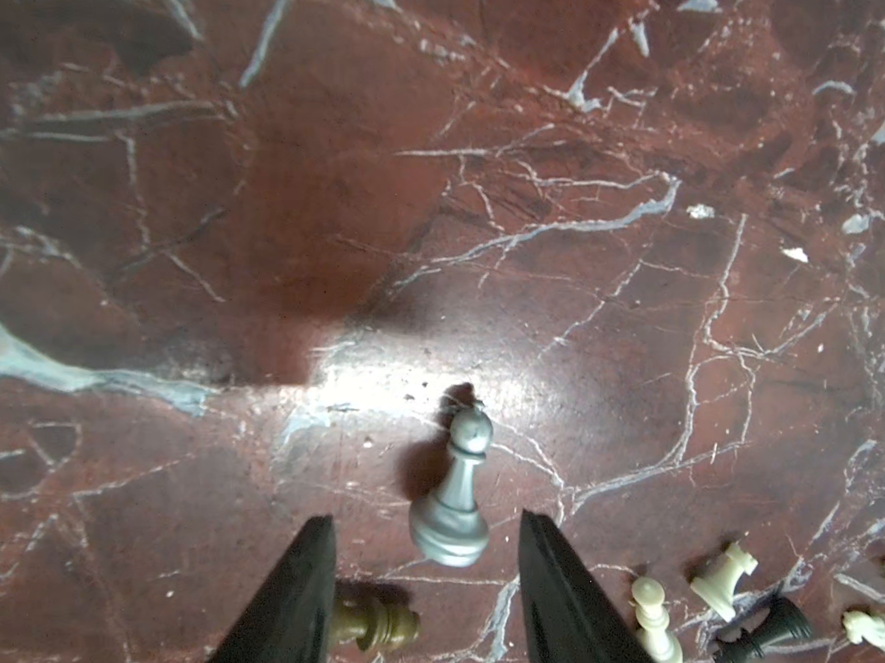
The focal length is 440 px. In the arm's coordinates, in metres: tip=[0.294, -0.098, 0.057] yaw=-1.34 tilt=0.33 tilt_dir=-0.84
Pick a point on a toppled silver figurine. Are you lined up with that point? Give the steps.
Toppled silver figurine: at (454, 492)
Going straight down, the gripper lands at: (386, 419)
Error right in the picture ~ 0.021 m
Error up in the picture ~ -0.026 m
Picture right, in the arm's axes = (cos(yaw), sin(yaw)) = (cos(-1.34), sin(-1.34)) = (0.229, -0.973)
Picture up, in the arm's axes = (-sin(yaw), cos(yaw)) = (0.973, 0.229)
Move = error right * picture right + error up * picture up = 0.021 * (0.229, -0.973) + (-0.026) * (0.973, 0.229) = (-0.020, -0.026) m
Goal = tip + move = (0.294, -0.098) + (-0.020, -0.026) = (0.274, -0.124) m
Distance to move = sqrt((-0.020)**2 + (-0.026)**2) = 0.033 m
Lined up (within 0.02 m)? 0.033 >= 0.02, so no
